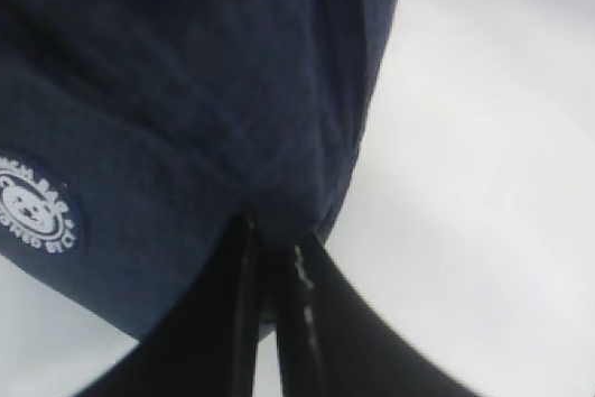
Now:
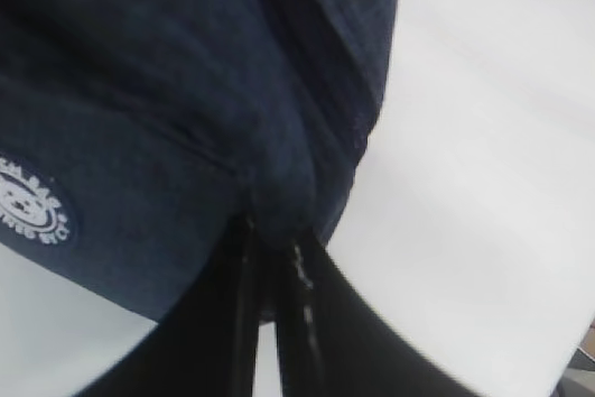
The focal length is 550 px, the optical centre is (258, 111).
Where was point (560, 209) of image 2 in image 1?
[566, 283]
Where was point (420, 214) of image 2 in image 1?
[428, 284]
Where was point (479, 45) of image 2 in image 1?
[486, 117]
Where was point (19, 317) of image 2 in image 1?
[32, 373]
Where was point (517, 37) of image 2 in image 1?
[523, 111]
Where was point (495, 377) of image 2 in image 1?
out of view
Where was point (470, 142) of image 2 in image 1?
[477, 213]
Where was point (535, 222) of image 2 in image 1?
[540, 296]
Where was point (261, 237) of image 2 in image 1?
on the gripper
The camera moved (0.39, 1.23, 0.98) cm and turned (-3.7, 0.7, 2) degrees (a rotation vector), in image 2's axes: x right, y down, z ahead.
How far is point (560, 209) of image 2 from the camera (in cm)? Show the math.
Same point in image 1: (566, 283)
Lens distortion: small
Without the rotation = (566, 283) rotated by (3.7, -0.7, -2) degrees = (557, 233)
Shift in y = 233 - 209 = 24 px
Pixels from centre = 233 - 111 = 122 px
Depth = (focal length · move down - pixels from centre · move ahead) / shift = (550 · 1.23 - 122 · 0.98) / 24 = (676.5 - 119.56) / 24 = 556.94 / 24 = 23.2 cm
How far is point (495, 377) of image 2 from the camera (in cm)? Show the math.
Same point in image 1: out of view, so can't triangulate
Depth by eye ≈ 21.4 cm
